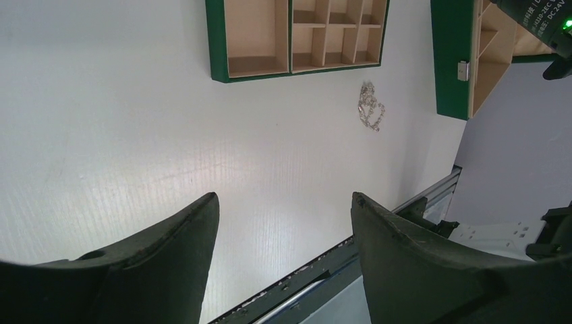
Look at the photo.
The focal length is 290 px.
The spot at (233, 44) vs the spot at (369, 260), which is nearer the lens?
The spot at (369, 260).
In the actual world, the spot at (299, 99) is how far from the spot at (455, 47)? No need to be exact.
Approx. 12 inches.
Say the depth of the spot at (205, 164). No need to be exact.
Approx. 11 inches.
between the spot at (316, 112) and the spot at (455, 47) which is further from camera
The spot at (455, 47).
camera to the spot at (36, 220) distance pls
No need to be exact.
Approx. 8 inches.
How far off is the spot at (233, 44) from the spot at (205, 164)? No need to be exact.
Approx. 4 inches.
